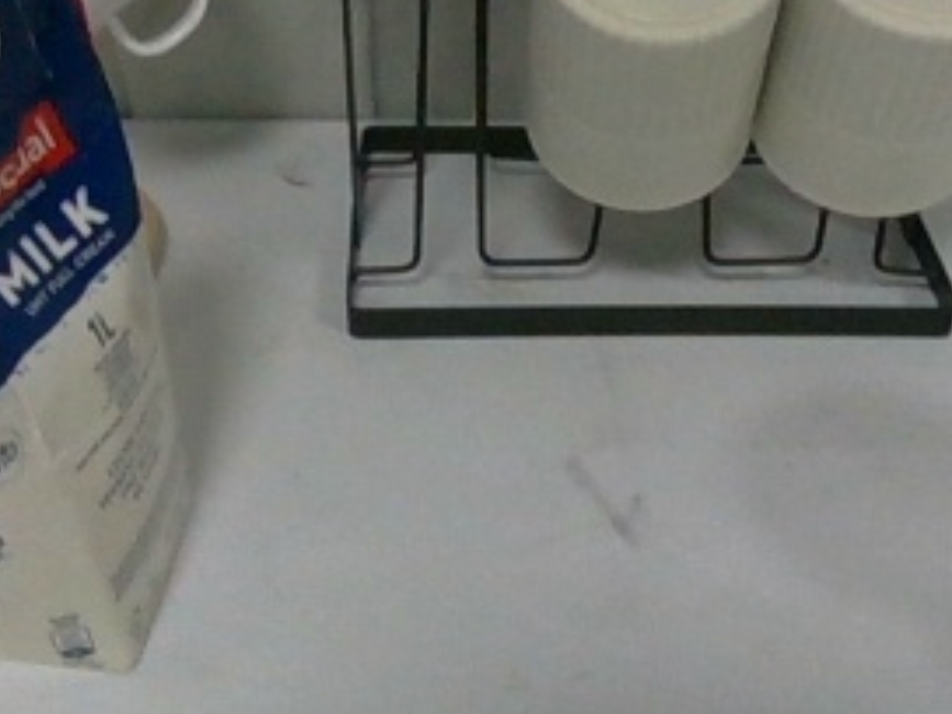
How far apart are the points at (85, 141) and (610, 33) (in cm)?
15.7
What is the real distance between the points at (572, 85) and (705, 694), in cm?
18.6
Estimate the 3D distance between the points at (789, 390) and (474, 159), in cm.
14.5
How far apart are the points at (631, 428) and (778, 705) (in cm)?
10.7
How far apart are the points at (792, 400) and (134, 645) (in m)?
0.254
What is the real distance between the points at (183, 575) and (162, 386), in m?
0.060
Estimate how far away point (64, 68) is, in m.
0.344
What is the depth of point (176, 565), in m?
0.410
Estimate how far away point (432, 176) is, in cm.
51.3
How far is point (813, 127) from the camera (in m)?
0.446
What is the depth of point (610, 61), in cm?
41.2
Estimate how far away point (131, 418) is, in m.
0.373
